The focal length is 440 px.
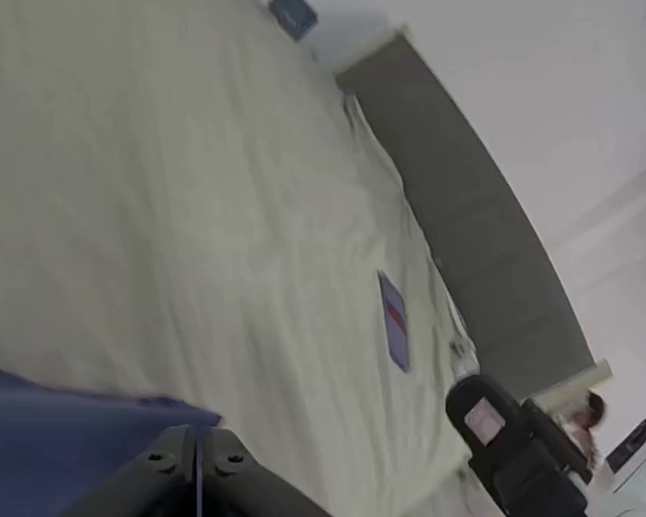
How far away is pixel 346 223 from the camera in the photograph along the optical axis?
711 mm

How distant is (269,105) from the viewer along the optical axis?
0.66 meters

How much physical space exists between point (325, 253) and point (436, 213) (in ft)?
2.21

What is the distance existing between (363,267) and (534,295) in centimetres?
56.9

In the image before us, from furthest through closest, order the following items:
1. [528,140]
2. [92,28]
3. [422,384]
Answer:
[528,140] → [422,384] → [92,28]

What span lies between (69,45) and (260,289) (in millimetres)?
266

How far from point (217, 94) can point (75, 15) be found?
0.21 metres

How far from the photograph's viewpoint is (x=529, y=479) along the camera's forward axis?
22.2 centimetres

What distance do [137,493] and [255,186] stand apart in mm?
421

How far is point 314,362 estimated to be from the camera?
0.42m

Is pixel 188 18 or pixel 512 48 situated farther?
pixel 512 48

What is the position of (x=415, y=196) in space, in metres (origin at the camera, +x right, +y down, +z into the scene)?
(0.257, -0.165, 1.198)

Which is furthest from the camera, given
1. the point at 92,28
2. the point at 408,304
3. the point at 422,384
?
the point at 408,304

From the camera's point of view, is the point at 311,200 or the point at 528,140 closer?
the point at 311,200

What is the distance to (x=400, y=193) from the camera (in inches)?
46.21

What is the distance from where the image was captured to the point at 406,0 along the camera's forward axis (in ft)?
4.41

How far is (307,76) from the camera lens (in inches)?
41.82

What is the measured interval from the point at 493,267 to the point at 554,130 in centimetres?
205.0

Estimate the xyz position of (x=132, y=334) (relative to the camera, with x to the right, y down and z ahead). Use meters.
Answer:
(-0.107, 0.045, 0.231)

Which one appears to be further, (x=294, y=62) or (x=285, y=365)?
(x=294, y=62)

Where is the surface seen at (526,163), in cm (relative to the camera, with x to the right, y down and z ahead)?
(127.7, -55.1, 252.6)

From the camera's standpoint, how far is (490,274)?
1069mm

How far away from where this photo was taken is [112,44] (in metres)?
0.34
